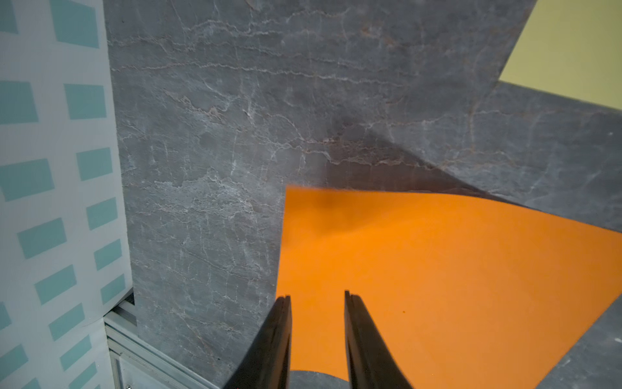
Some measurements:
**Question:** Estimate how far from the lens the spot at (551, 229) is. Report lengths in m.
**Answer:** approx. 0.116m

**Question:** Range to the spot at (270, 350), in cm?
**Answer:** approx. 6.6cm

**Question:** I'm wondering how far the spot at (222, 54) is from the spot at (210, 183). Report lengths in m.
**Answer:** approx. 0.087m

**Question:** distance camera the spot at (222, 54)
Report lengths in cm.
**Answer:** approx. 13.6cm

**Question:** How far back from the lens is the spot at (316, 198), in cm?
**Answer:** approx. 15.0cm

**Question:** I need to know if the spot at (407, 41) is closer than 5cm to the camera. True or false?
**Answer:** false

